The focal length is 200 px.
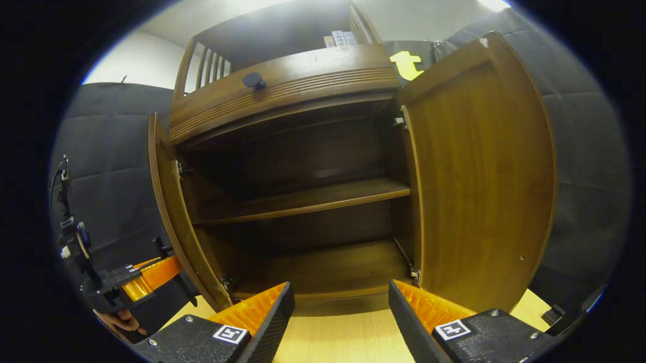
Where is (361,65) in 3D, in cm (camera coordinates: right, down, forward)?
(7.1, -26.9, 32.8)

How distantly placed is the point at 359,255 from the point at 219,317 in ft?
2.075

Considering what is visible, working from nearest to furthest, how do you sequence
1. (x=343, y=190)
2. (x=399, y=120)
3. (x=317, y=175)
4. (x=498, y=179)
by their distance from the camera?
(x=498, y=179), (x=399, y=120), (x=343, y=190), (x=317, y=175)

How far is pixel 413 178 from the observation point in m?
0.357

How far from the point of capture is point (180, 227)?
37.0 centimetres

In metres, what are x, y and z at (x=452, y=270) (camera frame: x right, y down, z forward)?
(0.211, 0.162, 0.239)

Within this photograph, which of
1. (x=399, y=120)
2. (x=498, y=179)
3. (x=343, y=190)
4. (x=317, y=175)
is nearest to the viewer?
(x=498, y=179)

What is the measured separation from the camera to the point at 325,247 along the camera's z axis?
76.3 cm

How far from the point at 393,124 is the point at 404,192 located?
0.173 m

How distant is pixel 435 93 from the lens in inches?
8.45

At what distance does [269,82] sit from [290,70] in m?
0.052

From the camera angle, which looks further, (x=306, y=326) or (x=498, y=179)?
(x=306, y=326)

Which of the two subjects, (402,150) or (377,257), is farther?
(377,257)

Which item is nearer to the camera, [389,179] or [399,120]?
[399,120]

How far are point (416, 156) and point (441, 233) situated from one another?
0.165m

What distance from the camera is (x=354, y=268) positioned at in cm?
56.2

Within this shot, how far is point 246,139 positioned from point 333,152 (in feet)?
1.031

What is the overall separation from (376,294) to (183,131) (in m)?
0.691

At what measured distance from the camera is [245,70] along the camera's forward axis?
0.359 metres

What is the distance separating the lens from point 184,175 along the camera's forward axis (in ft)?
1.424

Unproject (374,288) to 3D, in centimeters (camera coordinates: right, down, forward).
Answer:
(13.2, 32.1, 43.8)

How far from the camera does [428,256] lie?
33.2 centimetres

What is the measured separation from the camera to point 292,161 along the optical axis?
0.722 m
